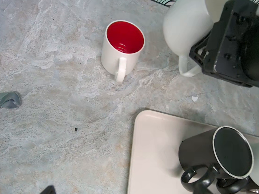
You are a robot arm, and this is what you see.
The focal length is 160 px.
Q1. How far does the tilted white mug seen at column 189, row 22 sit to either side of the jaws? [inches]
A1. My estimate is 3.5 inches right.

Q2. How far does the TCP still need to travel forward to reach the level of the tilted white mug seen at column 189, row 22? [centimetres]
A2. About 16.9 centimetres.

